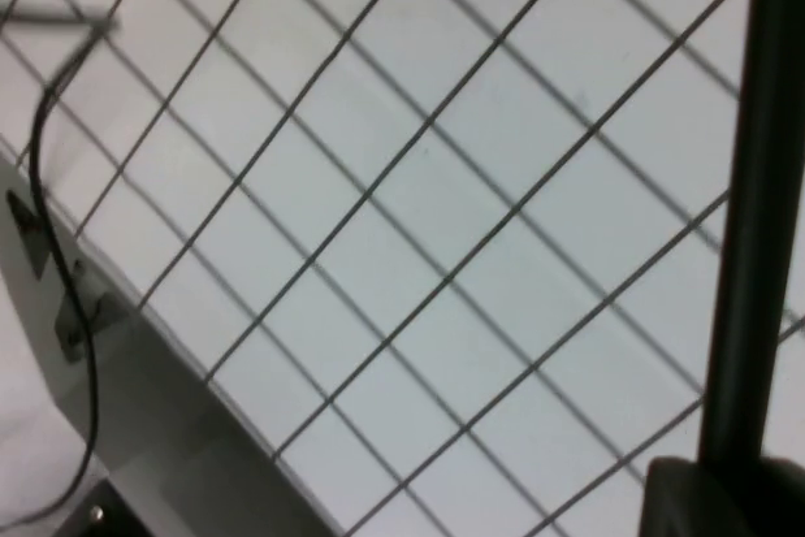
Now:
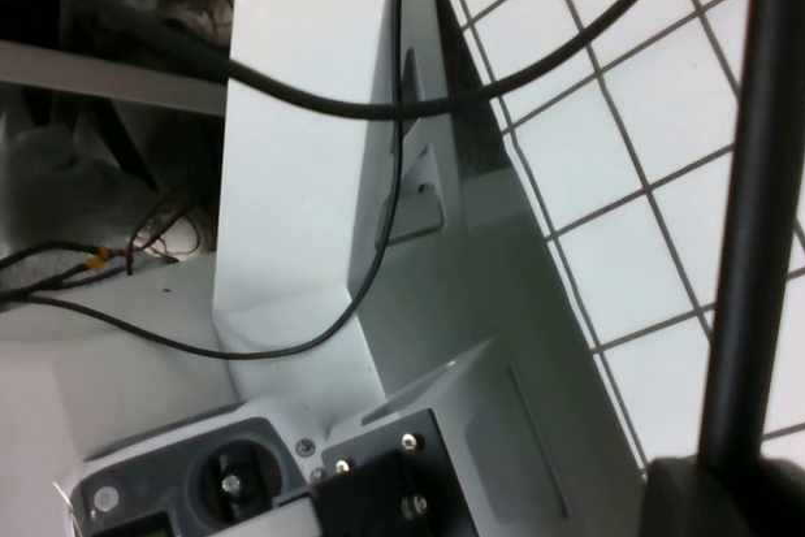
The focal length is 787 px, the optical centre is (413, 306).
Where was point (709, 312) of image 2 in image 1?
[276, 213]
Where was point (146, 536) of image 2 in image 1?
out of view
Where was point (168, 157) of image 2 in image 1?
out of view
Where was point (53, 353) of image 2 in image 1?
out of view
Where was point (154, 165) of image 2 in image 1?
out of view
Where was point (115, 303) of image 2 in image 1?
out of view
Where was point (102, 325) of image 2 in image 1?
out of view
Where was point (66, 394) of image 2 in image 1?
out of view
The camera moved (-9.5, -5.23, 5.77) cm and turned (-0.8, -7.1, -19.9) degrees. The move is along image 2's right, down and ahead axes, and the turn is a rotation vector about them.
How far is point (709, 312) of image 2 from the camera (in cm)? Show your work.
Same point in image 1: (276, 213)
Lens distortion: small
Corrected for the turn = (276, 213) rotated by (0.8, 7.1, 19.9) degrees = (414, 179)
Shift in x = 414 - 709 = -295 px
Pixels from centre = 414 - 413 = 1 px
Depth = (focal length * move right - pixels from centre * move ahead) / shift = (787 * (-9.5) - 1 * 5.77) / (-295) = (-7476.5 - 5.77) / (-295) = -7482.27 / (-295) = 25.4 cm
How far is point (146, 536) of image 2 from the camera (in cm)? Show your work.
Same point in image 1: out of view, so can't triangulate
Depth ≈ 40.3 cm
